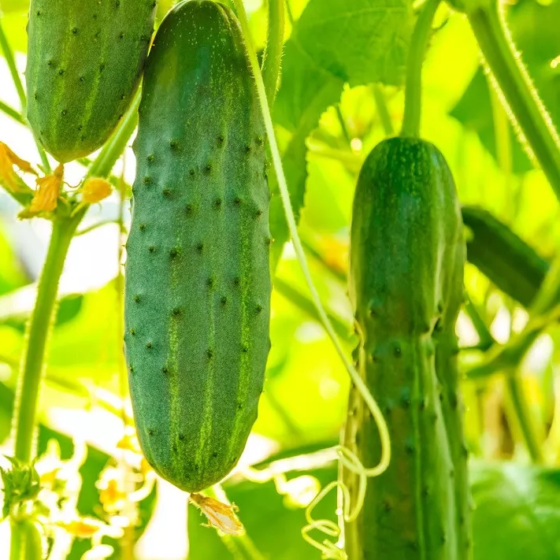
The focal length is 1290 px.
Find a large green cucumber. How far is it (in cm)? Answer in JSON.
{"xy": [503, 256], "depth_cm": 50.5}
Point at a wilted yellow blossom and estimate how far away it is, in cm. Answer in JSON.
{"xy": [219, 514], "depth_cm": 37.4}
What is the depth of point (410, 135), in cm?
42.8
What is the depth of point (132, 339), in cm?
35.7
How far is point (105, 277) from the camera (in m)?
0.615
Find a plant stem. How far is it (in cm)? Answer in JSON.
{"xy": [40, 338], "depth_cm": 42.5}
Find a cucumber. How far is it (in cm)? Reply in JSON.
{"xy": [406, 346], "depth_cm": 41.1}
